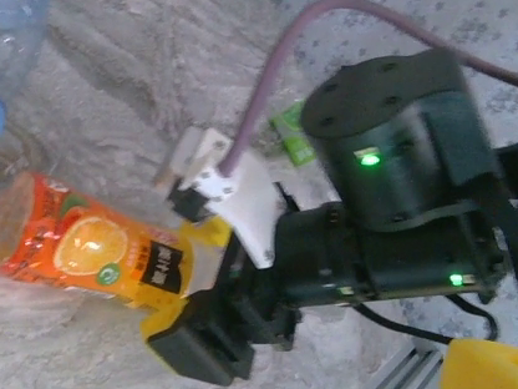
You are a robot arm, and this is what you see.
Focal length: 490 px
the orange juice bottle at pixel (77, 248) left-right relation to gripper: left
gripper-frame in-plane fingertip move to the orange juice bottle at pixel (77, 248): left 68 mm, down 83 mm
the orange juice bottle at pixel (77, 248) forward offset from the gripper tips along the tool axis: 167 mm
